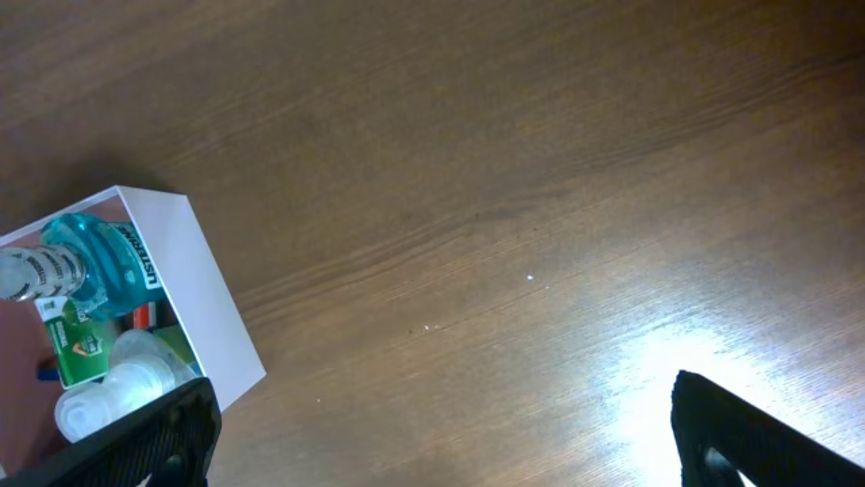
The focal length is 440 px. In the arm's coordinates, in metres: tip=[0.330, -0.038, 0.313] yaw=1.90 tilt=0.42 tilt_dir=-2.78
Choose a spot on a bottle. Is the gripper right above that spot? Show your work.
Bottle: pixel (88, 264)
Where the gripper would land: (433, 276)
Error right in the picture ≈ -0.227 m
Error up in the picture ≈ 0.017 m
Picture right, in the arm's axes = (cos(yaw), sin(yaw)) = (cos(1.90), sin(1.90)) = (-0.323, 0.946)
Picture up, in the arm's axes = (-sin(yaw), cos(yaw)) = (-0.946, -0.323)
Move = error right × picture right + error up × picture up = -0.227 × (-0.323, 0.946) + 0.017 × (-0.946, -0.323) = (0.057, -0.220) m
New position = tip + move = (0.330, -0.038) + (0.057, -0.220) = (0.387, -0.258) m
Length of the move = √(0.057² + (-0.220)²) = 0.227 m
Lined up (within 0.02 m)? 0.227 ≥ 0.02, so no
